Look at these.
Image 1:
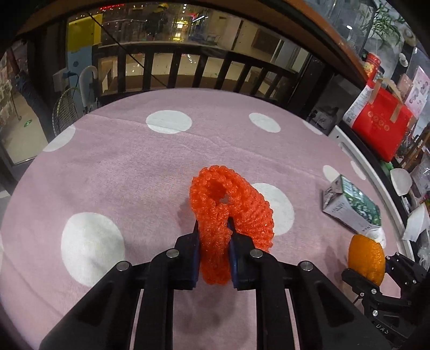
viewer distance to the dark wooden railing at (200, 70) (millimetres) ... 748
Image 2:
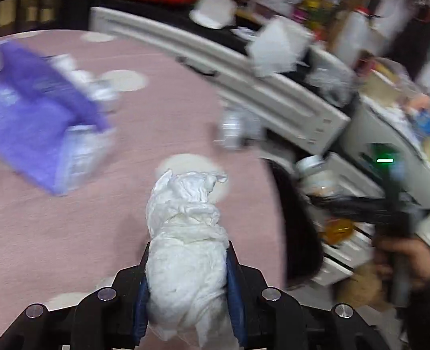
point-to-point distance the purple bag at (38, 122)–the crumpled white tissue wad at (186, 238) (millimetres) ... 187
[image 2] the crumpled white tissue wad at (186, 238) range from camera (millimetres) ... 106
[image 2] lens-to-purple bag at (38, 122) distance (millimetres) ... 183
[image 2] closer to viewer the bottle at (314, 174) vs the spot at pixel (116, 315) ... spot at pixel (116, 315)
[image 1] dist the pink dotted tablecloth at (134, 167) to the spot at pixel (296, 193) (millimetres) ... 205
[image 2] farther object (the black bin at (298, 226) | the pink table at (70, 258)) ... black bin
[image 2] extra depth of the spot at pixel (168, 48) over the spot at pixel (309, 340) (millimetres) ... 515
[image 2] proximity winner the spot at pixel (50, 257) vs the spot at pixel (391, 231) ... spot at pixel (50, 257)
